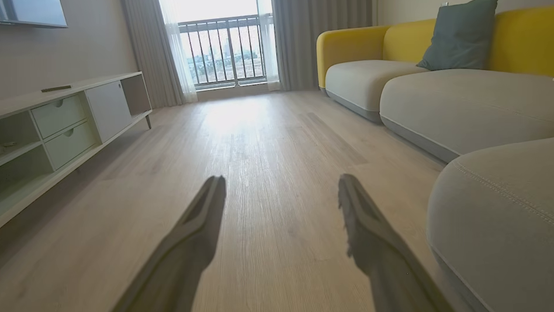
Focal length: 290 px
Query: What is the distance between the camera and the point at (411, 77)?
Result: around 1.5 m
Query: Can you see whether the point at (356, 151) or the point at (400, 45) is farther from the camera?
Result: the point at (400, 45)
Query: What's the camera depth reading for the point at (124, 232)?
Result: around 1.1 m
Query: Depth to the point at (314, 68), please.
Result: around 3.6 m
Query: Give the depth of the point at (153, 109) relative to the camera.
Result: around 3.3 m
Query: Is the camera more than 3 m away from the point at (425, 44)? True or false?
Result: false
